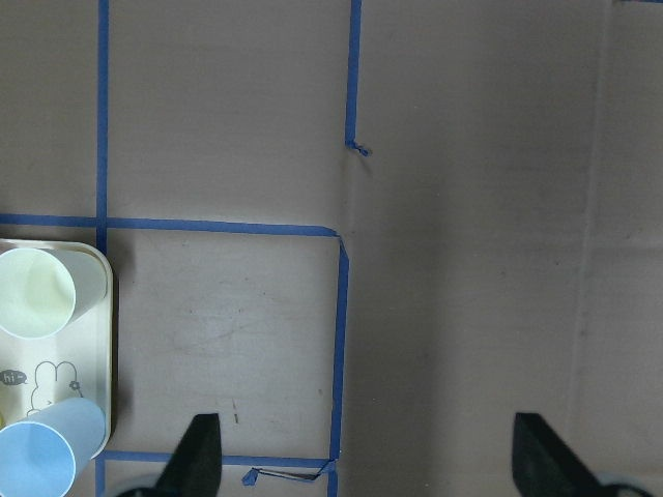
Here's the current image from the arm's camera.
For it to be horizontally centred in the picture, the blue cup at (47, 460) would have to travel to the right.
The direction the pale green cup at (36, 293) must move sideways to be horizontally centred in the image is right.
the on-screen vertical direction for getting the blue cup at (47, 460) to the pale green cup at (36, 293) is up
